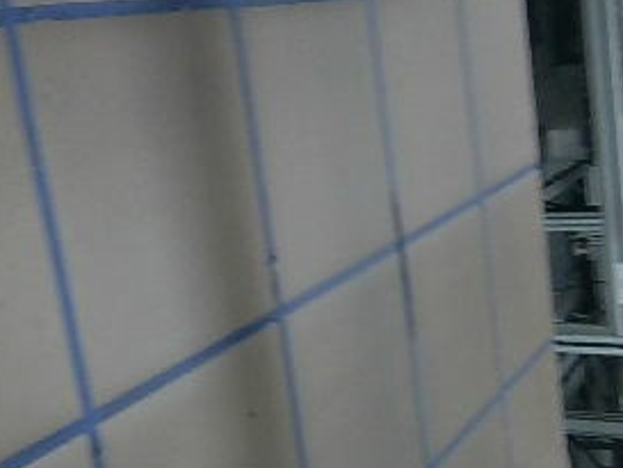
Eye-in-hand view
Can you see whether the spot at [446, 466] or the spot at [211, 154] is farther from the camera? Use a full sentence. Comparing how far the spot at [446, 466] and the spot at [211, 154] are from the camera, the farther is the spot at [446, 466].
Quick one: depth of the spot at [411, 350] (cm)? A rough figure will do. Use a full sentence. Looking through the camera, the spot at [411, 350] is about 107 cm away.
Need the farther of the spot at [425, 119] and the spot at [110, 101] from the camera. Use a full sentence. Looking at the spot at [425, 119] and the spot at [110, 101], the one further back is the spot at [425, 119].
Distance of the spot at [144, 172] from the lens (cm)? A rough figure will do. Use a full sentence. The spot at [144, 172] sits 69 cm from the camera.
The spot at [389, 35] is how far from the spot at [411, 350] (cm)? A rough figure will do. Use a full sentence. The Euclidean distance from the spot at [411, 350] to the spot at [389, 35] measures 31 cm.
